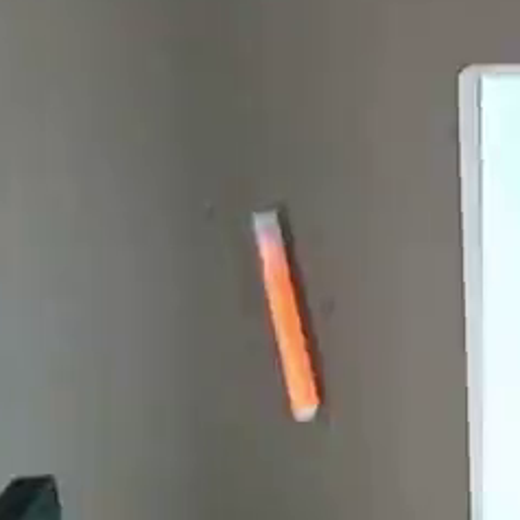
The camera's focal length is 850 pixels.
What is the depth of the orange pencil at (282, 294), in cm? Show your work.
Physical span ≈ 13.6 cm
Endpoints: (265, 210), (308, 420)
Span in pixels = √((308 − 265)² + (420 − 210)²) = 214 px
Depth = focal length × physical span / span in pixels = 850 × 13.6 / 214 = 54.0 cm
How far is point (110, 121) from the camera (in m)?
0.53
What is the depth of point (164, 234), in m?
0.53
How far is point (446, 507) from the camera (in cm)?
53.8
